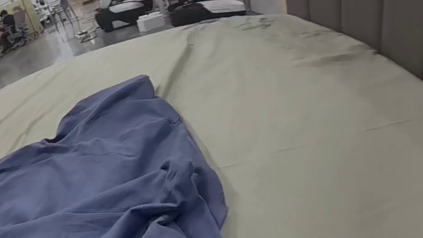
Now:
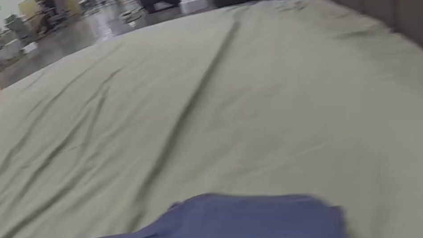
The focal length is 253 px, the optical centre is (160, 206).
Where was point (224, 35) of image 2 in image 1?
[172, 64]
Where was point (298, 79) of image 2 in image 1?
[269, 136]
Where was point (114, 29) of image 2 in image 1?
[73, 48]
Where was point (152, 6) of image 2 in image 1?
[109, 24]
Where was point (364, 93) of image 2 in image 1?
[363, 156]
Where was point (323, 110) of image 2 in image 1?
[308, 197]
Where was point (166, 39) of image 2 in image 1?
[104, 70]
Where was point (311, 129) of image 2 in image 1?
out of view
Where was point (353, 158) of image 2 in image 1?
out of view
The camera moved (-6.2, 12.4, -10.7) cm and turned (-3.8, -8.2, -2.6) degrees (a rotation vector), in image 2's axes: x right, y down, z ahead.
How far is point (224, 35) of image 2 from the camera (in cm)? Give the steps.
Match in image 1: (172, 64)
Lens distortion: too large to triangulate
Depth ≈ 57.3 cm
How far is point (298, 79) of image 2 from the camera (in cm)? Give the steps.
Match in image 1: (269, 136)
Lens distortion: too large to triangulate
Depth ≈ 36.6 cm
